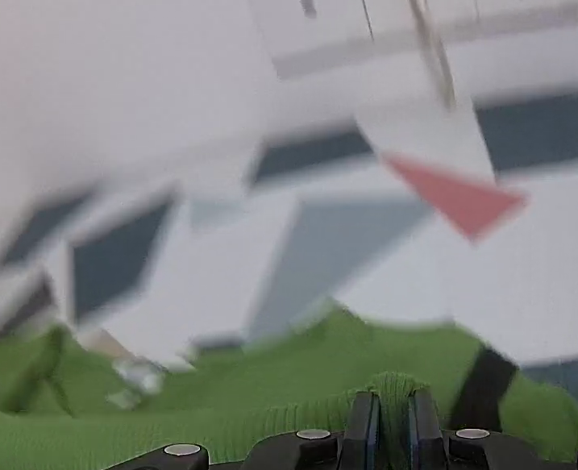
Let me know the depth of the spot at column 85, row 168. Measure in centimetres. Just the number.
57.6
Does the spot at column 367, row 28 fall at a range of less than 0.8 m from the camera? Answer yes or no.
Yes.
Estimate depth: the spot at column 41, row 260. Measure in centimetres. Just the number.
48.7
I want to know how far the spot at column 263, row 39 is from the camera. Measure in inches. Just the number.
18.7
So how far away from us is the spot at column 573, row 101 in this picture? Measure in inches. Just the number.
16.6
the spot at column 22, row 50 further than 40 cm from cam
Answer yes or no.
Yes.
